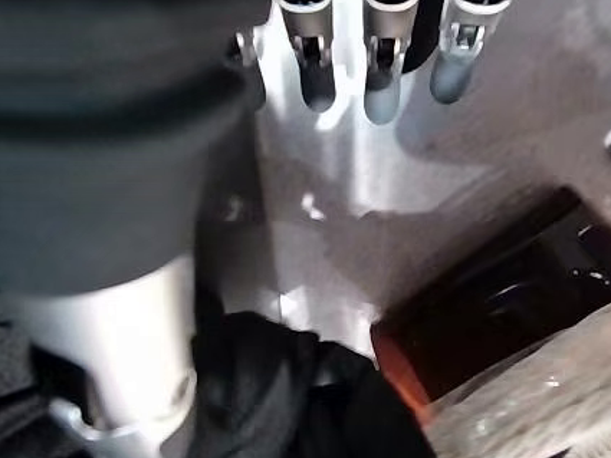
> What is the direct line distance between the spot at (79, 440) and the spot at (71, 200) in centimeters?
It's about 6.8 centimeters.
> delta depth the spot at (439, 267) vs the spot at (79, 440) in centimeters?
The gap is 46.4 centimeters.
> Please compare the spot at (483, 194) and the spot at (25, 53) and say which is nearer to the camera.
The spot at (25, 53), by the look of it.
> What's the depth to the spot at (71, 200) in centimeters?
The depth is 6.3 centimeters.
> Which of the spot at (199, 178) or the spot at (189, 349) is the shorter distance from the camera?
I'd say the spot at (199, 178).
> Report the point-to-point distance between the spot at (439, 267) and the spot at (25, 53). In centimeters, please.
roughly 56.0 centimeters
